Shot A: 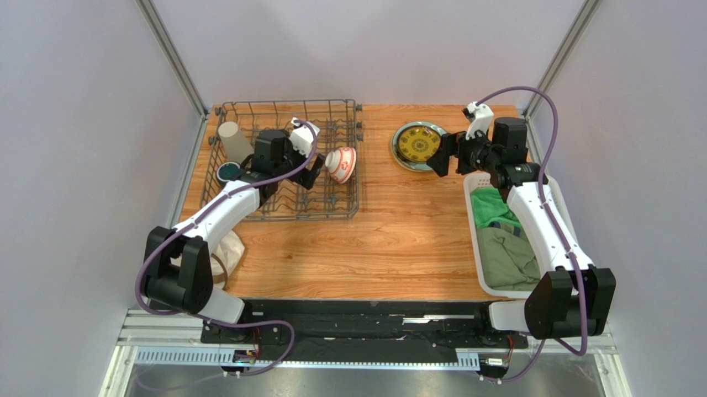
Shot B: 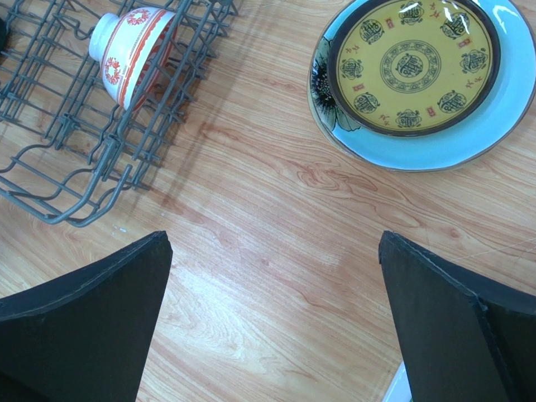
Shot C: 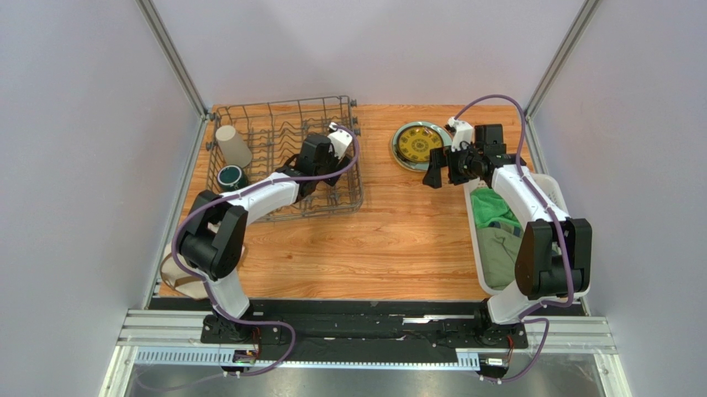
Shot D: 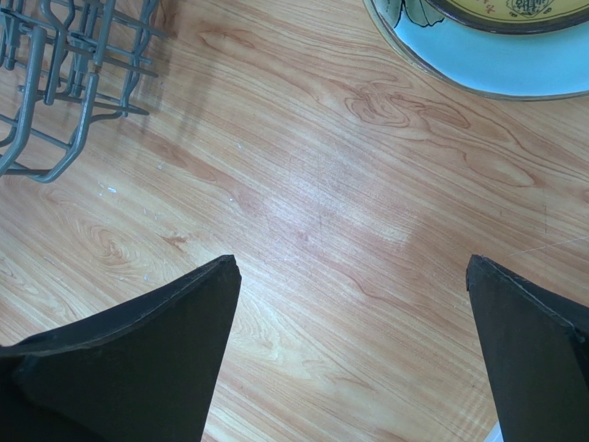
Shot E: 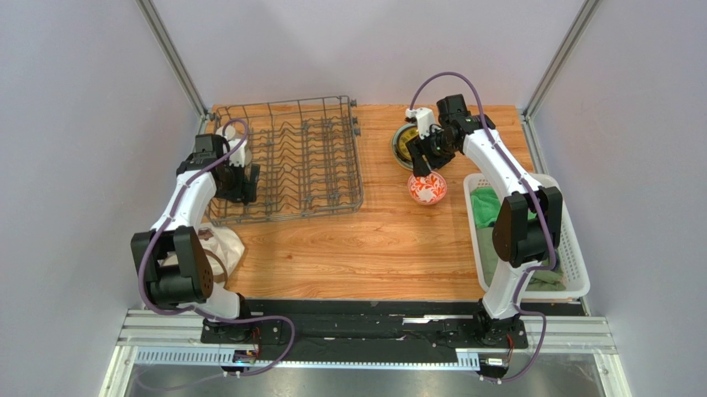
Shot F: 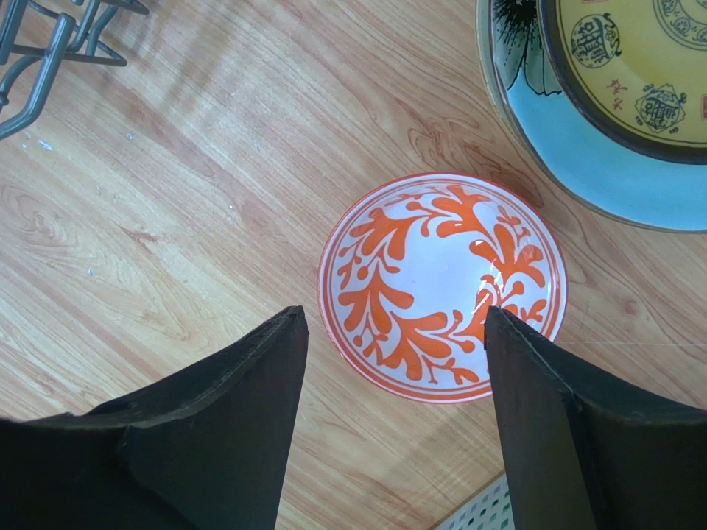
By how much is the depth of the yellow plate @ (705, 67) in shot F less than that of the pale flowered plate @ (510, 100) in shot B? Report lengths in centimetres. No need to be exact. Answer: 10 centimetres.
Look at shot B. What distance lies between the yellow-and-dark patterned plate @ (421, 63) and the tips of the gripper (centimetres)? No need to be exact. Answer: About 28 centimetres.
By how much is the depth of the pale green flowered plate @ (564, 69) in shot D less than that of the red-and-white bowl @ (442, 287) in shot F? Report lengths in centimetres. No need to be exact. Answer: 7 centimetres.
